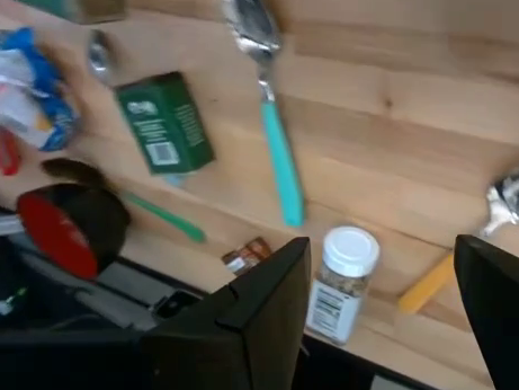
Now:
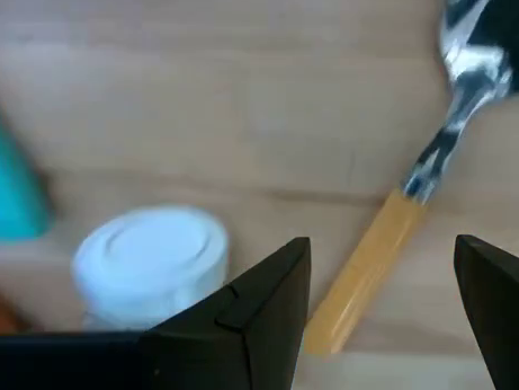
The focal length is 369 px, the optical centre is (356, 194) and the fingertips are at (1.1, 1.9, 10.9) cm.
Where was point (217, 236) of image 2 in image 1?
[376, 247]
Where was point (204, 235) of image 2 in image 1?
[371, 245]
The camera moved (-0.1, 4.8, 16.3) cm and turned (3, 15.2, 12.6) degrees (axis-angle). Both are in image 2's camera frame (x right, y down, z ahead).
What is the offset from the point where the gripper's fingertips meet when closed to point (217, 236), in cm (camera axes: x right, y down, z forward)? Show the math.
Same point in image 1: (376, 247)
Lens distortion: small
With the camera's turn undone = (376, 247) rotated by (-3, -15.2, -12.6) degrees = (291, 273)
Parallax in x = 291 - 217 = 74 px
Pixels from centre = 291 - 356 = -65 px
Depth = (focal length × move right - pixels from centre × move ahead) / parallax = (369 × (-0.1) - (-65) × 16.3) / 74 = (-36.9 - (-1059.5)) / 74 = 1022.6 / 74 = 13.8 cm
Right of the camera = (x - centre x) × depth / focal length = (217 - 356) × 13.8 / 369 = -5.2 cm
Down from the camera = (y - centre y) × depth / focal length = (236 - 194) × 13.8 / 369 = 1.6 cm
Offset = (right, down, depth) - fingertips = (-5.2, 1.6, 13.8) - (1.1, 1.9, 10.9) = (-6.3, -0.3, 2.9) cm
Between the fingers? no
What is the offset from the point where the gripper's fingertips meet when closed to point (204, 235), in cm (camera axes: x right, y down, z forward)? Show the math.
Same point in image 1: (371, 245)
Lens distortion: small
With the camera's turn undone = (371, 245) rotated by (-3, -15.2, -12.6) degrees = (286, 272)
Parallax in x = 286 - 204 = 82 px
Pixels from centre = 286 - 356 = -70 px
Depth = (focal length × move right - pixels from centre × move ahead) / parallax = (369 × (-0.1) - (-70) × 16.3) / 82 = (-36.9 - (-1141)) / 82 = 1104.1 / 82 = 13.5 cm
Right of the camera = (x - centre x) × depth / focal length = (204 - 356) × 13.5 / 369 = -5.6 cm
Down from the camera = (y - centre y) × depth / focal length = (235 - 194) × 13.5 / 369 = 1.5 cm
Offset = (right, down, depth) - fingertips = (-5.6, 1.5, 13.5) - (1.1, 1.9, 10.9) = (-6.7, -0.4, 2.6) cm
Between the fingers? no
